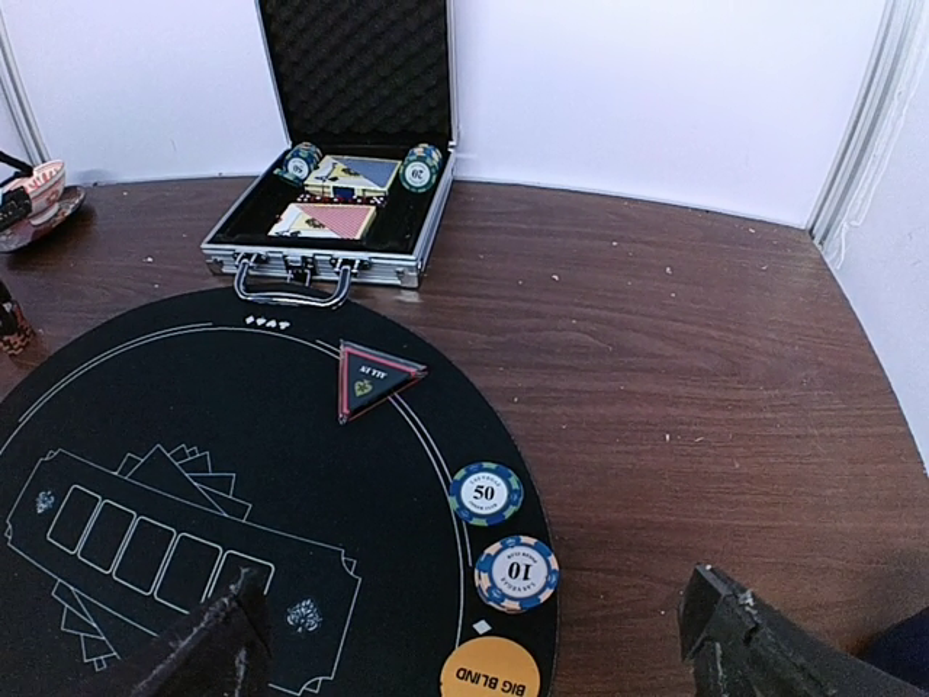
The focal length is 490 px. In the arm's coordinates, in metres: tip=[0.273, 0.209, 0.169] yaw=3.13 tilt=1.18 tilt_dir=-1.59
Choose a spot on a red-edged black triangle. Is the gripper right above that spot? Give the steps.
Red-edged black triangle: at (372, 376)
Spot straight below the gripper: (477, 675)
Gap right in the image ≈ -0.069 m
Gap up in the image ≈ 0.190 m
Image right, in the arm's axes = (cos(yaw), sin(yaw)) = (cos(3.13), sin(3.13)) = (-1.000, 0.012)
Image up, in the arm's axes = (-sin(yaw), cos(yaw)) = (-0.012, -1.000)
Move = gap right × image right + gap up × image up = -0.069 × (-1.000, 0.012) + 0.190 × (-0.012, -1.000) = (0.067, -0.191) m
Goal = tip + move = (0.273, 0.209) + (0.067, -0.191) = (0.340, 0.018) m
Length of the move = √(0.067² + (-0.191)²) = 0.202 m
Lined up (within 0.02 m)? 0.202 ≥ 0.02, so no
